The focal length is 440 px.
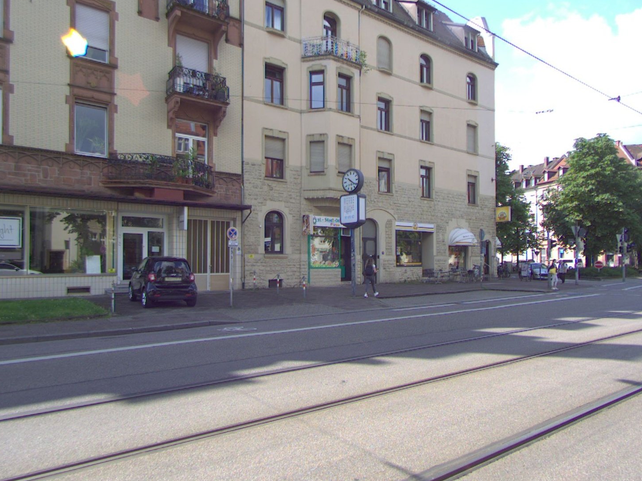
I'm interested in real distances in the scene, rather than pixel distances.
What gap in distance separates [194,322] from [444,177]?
22766mm

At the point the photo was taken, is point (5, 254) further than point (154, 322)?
Yes

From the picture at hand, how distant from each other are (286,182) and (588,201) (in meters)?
35.1

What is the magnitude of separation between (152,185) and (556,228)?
42.0 m

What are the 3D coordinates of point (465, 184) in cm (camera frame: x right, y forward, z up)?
(1006, 3185, 377)

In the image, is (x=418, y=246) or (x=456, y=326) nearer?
(x=456, y=326)

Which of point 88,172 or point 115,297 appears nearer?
point 115,297

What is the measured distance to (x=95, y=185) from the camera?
15.8 metres

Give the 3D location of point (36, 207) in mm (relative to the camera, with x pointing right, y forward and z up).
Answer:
(-10376, 15091, 1171)

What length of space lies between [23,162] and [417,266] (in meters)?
21.4

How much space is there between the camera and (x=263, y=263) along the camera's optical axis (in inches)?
803

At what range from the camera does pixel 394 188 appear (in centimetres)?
2660

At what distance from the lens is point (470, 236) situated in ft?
96.6

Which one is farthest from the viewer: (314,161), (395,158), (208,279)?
(395,158)

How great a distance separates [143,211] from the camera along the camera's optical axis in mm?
17502

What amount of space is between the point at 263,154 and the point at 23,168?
1015 cm

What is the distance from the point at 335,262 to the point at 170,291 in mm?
11436

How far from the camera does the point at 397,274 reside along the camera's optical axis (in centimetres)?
2643

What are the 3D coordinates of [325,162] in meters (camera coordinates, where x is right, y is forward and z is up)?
(0.17, 21.74, 3.67)

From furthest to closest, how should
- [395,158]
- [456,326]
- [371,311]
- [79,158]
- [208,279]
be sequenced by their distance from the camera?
[395,158] > [208,279] > [79,158] > [371,311] > [456,326]

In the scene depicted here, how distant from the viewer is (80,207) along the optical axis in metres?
16.0

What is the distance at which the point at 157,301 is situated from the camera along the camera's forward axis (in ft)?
44.9

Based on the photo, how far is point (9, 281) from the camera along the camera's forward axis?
13932 mm
